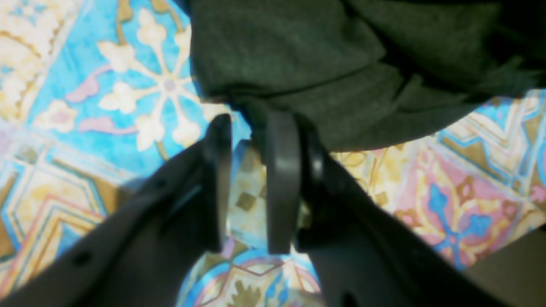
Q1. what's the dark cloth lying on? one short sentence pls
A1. It's lying on a surface with a colourful patterned covering.

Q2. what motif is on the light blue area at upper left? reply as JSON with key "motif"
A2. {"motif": "flowers"}

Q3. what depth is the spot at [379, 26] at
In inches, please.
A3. Approximately 6.1 inches.

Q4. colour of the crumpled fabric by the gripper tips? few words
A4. very dark green, almost black

